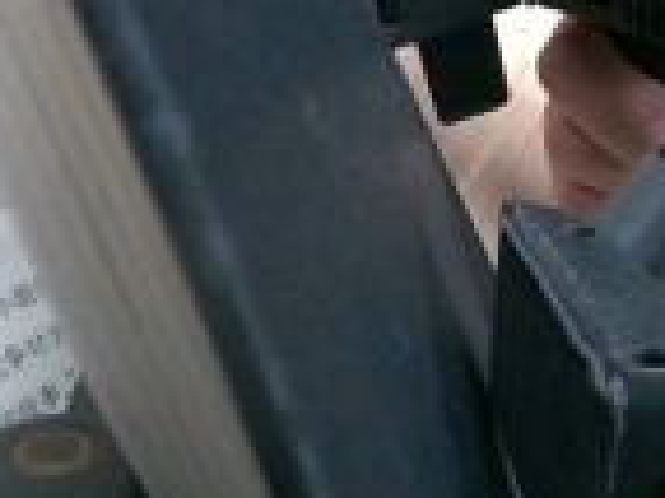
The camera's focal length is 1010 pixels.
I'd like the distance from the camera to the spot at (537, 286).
About 0.087 m from the camera.
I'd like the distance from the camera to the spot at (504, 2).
About 0.216 m from the camera.
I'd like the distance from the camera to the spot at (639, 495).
About 0.074 m from the camera.
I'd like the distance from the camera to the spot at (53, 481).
About 0.071 m from the camera.
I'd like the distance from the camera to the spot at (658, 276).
About 0.160 m from the camera.
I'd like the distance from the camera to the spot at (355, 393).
About 0.069 m from the camera.
